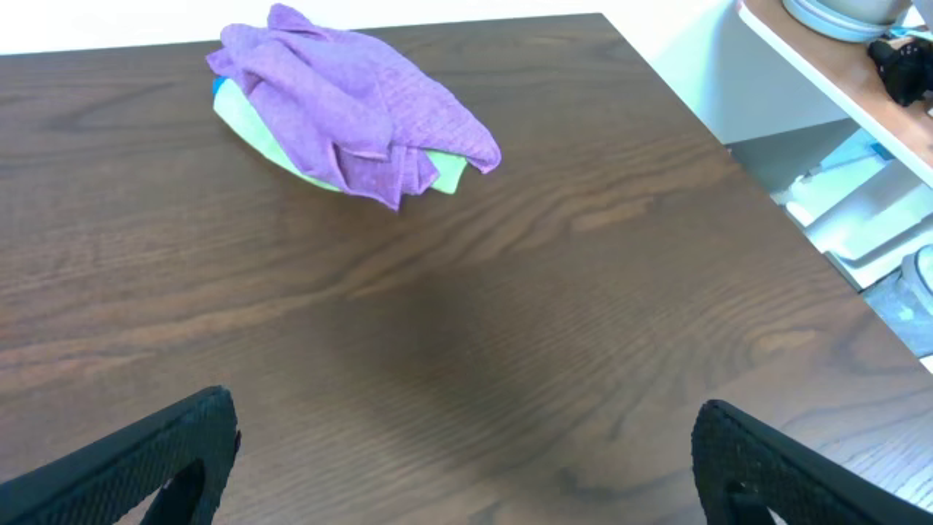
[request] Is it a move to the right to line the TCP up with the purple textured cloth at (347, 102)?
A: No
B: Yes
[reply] A: No
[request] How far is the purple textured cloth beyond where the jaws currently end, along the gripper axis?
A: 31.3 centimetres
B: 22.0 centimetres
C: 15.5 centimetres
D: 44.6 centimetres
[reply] A: 31.3 centimetres
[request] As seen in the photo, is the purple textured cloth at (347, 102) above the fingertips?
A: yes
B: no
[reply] A: yes
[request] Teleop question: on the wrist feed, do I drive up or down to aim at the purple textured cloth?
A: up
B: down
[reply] A: up
